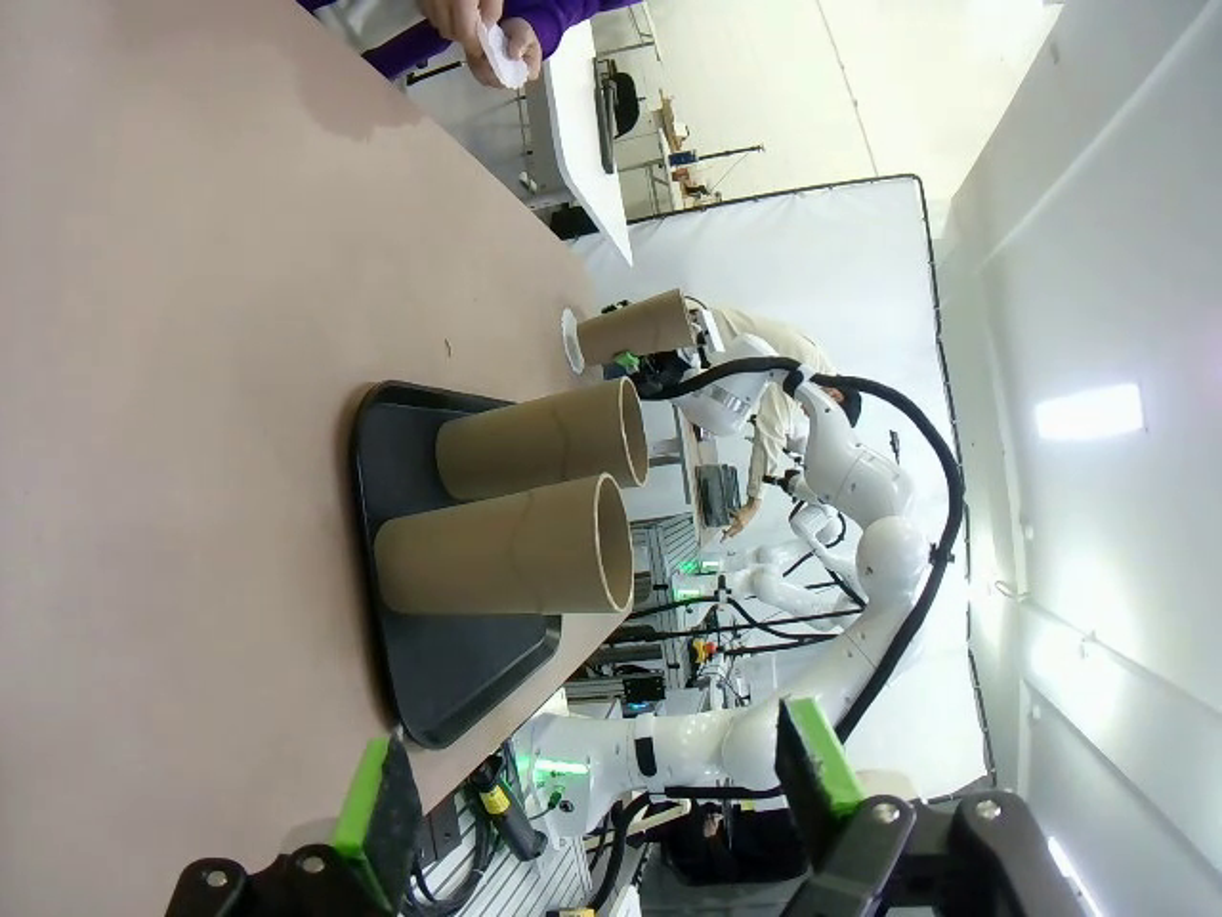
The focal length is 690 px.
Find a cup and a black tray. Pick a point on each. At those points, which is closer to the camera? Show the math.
Cup: at (545, 549), depth: about 38.4 cm
Black tray: at (447, 667), depth: about 50.8 cm
Compare the depths: 38.4 < 50.8
Closer: cup
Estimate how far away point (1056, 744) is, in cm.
272.2
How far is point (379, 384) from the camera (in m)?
0.447
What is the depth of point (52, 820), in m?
0.176
